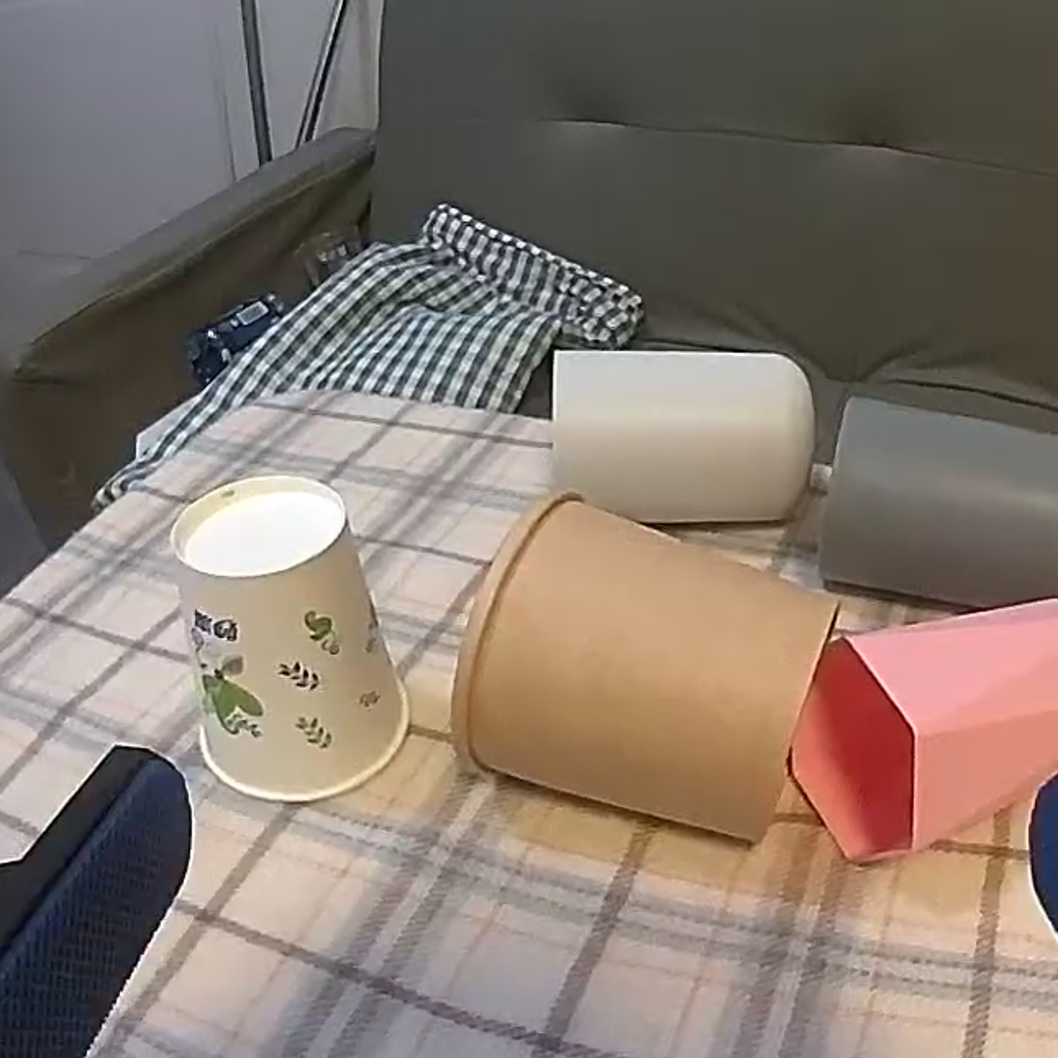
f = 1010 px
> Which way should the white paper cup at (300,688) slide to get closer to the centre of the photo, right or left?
right
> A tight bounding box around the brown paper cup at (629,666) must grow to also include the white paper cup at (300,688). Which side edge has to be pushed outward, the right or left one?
left
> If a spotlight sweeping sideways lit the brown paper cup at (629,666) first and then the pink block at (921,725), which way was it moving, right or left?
right
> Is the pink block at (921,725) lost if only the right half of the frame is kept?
no
